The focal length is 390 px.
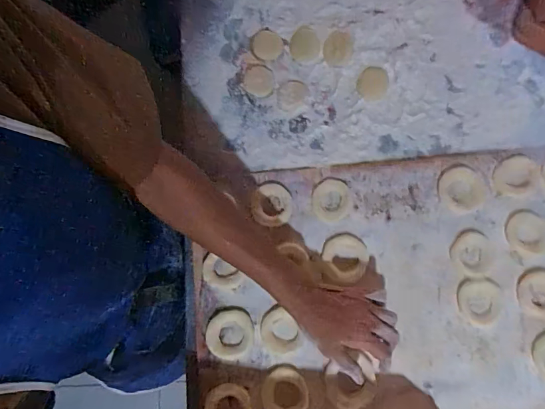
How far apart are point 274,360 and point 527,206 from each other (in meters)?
0.418

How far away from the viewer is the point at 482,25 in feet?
2.078

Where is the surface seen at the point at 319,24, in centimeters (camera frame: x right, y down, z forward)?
(7.6, -29.1, 62.6)

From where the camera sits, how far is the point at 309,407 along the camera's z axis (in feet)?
1.656

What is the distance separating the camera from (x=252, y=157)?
0.594 meters

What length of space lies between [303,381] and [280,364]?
0.037 m

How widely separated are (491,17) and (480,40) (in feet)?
0.161

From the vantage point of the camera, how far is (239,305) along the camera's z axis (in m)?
0.536

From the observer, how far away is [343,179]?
57.7 centimetres

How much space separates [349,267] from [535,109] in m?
0.379

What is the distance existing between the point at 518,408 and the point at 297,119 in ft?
1.630

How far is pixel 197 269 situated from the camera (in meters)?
0.533

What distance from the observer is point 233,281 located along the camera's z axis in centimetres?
54.3

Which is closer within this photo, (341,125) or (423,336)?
(423,336)

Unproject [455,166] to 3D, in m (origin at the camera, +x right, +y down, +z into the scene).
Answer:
(0.273, -0.057, 0.579)

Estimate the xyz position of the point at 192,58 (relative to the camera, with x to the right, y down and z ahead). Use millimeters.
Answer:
(-132, -240, 640)

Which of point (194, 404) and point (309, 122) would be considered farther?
point (309, 122)

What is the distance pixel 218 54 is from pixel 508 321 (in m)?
0.587

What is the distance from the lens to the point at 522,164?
0.563 metres

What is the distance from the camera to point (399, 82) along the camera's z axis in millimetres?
603
